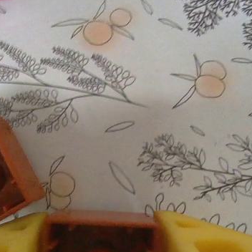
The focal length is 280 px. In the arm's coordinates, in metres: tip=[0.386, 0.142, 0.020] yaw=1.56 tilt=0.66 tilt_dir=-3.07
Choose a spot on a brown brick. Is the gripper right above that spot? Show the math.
Brown brick: pixel (97, 242)
Spot straight below the gripper: (102, 225)
Offset right in the image ≈ -0.001 m
Offset up in the image ≈ -0.004 m
Image right, in the arm's axes = (cos(yaw), sin(yaw)) = (cos(1.56), sin(1.56)) = (0.011, 1.000)
Image up, in the arm's axes = (-sin(yaw), cos(yaw)) = (-1.000, 0.011)
Move = offset right * image right + offset up * image up = -0.001 * (0.011, 1.000) + (-0.004) * (-1.000, 0.011) = (0.004, -0.001) m
New position = tip + move = (0.386, 0.142) + (0.004, -0.001) = (0.390, 0.141) m
Distance to move = sqrt(0.004^2 + (-0.001)^2) = 0.004 m
Lined up (within 0.02 m)? 0.004 < 0.02, so yes
